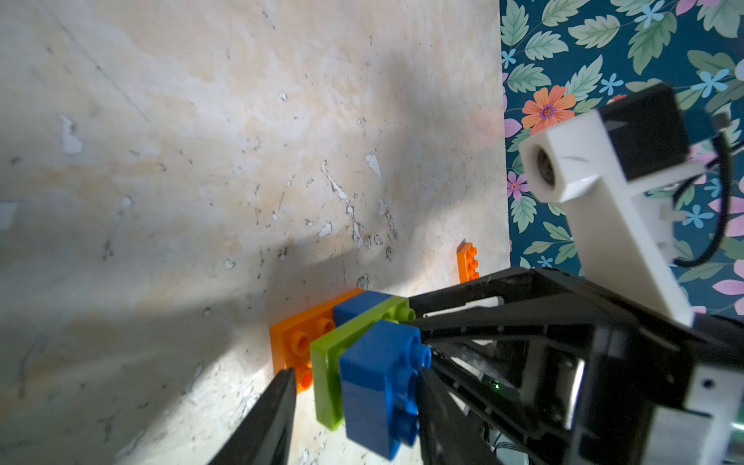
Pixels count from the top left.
The gripper must shift which way to line up with the block at (x=293, y=333), left or right?

left

The gripper must shift which way to line up with the orange brick at (x=466, y=252), left or right?

right

How far should the end effector advance along its axis to be level with the orange brick at (x=466, y=252), in mm? Leave out the unit.

208

Along the gripper's axis, how far is the block at (x=293, y=333) ahead of the jaws, in mm? Leave out the unit.

24

